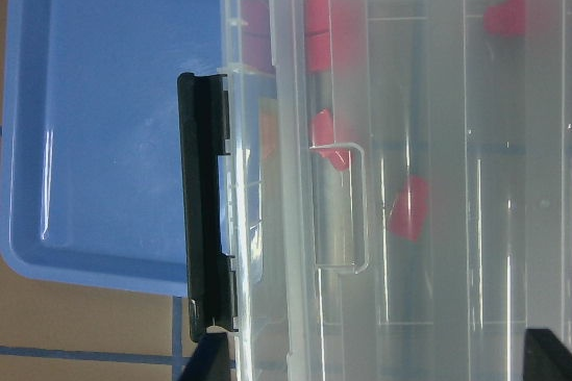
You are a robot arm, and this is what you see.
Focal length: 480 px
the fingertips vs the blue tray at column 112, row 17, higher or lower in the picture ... Lower.
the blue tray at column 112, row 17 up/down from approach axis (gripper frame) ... 17.2 cm up.
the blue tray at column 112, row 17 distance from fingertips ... 44.3 cm.
